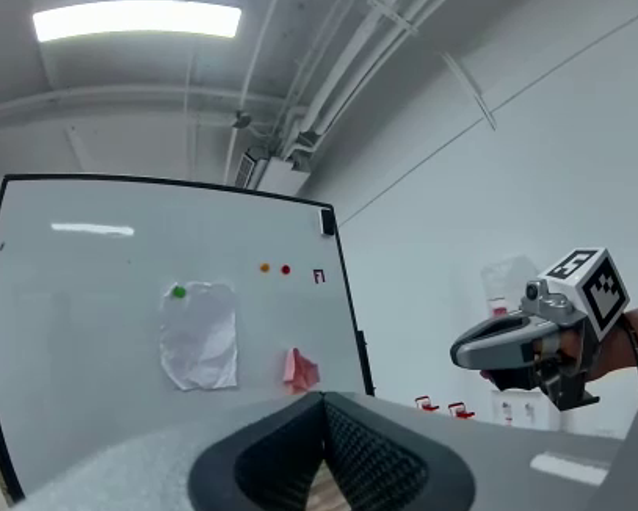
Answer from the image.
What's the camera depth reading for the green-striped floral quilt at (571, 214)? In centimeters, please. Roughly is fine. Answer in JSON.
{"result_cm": null}
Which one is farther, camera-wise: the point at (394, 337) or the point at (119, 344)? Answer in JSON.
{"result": "point at (394, 337)"}
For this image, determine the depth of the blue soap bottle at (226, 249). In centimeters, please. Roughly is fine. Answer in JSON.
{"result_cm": null}
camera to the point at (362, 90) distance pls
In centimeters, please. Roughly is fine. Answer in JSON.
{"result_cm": 232}
